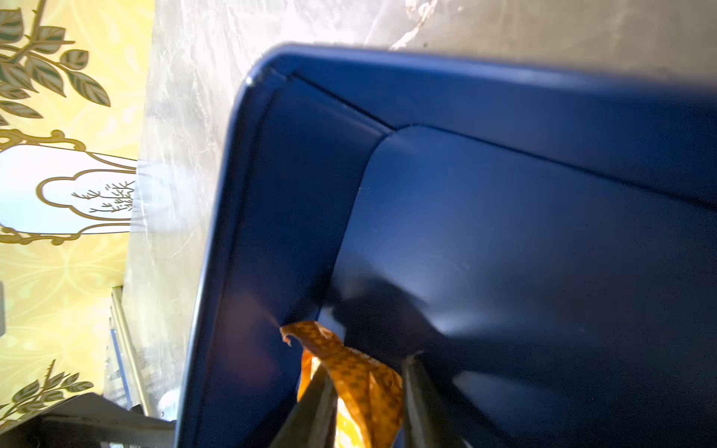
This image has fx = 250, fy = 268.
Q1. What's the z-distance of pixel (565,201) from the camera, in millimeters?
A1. 69 mm.

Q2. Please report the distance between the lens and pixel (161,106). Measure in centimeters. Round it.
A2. 28 cm.

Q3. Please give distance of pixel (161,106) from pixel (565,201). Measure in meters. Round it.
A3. 0.37 m.

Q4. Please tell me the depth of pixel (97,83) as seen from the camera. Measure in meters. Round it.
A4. 0.34 m.

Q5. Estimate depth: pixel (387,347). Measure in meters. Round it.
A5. 0.10 m.

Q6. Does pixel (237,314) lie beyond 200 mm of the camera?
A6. No.

